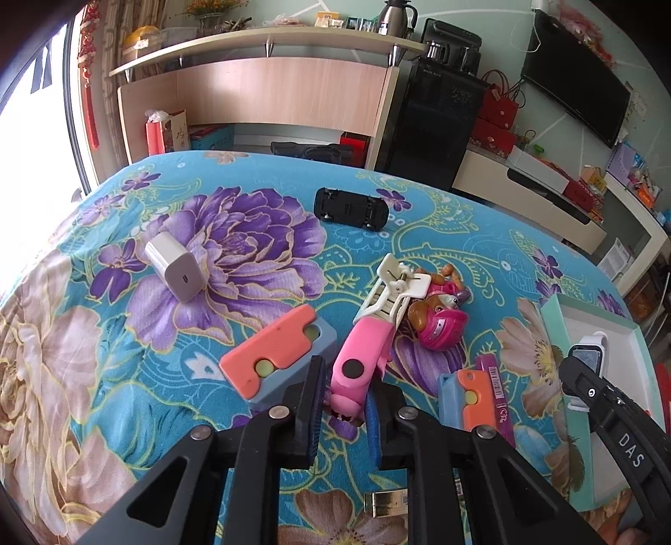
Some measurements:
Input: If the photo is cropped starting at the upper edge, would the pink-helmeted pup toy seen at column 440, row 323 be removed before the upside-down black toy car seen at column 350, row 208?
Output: No.
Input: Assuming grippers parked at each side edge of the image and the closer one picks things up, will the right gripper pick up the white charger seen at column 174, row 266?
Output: No.
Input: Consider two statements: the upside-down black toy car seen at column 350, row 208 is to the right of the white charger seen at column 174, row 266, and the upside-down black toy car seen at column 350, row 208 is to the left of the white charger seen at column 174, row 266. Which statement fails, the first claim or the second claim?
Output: The second claim.
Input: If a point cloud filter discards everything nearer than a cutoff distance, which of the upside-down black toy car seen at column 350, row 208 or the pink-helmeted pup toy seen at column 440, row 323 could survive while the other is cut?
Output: The upside-down black toy car.
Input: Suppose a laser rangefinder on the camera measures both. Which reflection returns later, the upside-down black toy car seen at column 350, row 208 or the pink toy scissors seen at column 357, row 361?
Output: The upside-down black toy car.
